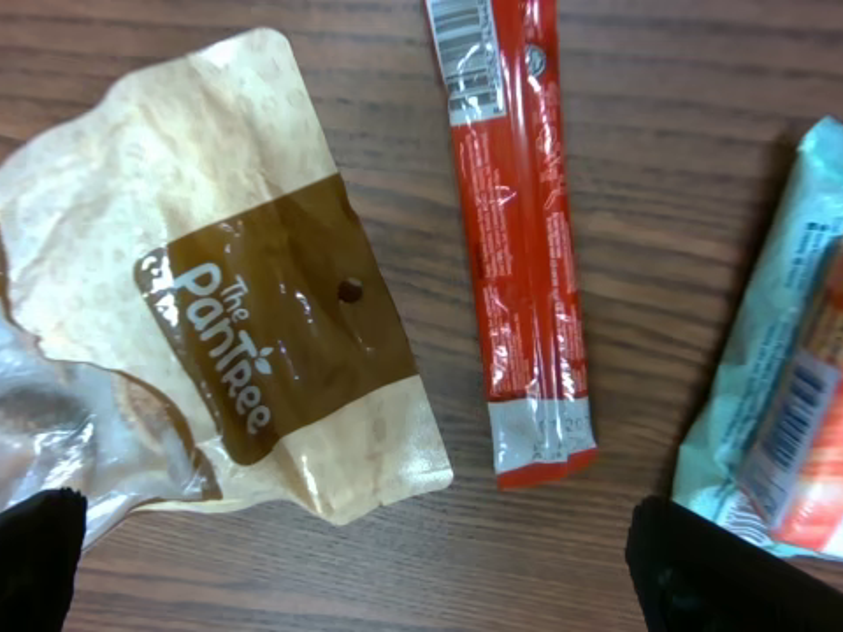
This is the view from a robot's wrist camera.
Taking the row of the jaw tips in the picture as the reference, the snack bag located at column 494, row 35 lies above it.
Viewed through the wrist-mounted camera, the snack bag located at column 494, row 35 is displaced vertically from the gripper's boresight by 7.5 centimetres up.
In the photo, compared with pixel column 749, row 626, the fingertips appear higher.
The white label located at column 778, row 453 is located 11.5 centimetres from the end effector's fingertips.
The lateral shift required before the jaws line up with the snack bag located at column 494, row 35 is 3.4 centimetres right.
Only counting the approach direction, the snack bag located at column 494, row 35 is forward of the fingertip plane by 8.9 centimetres.
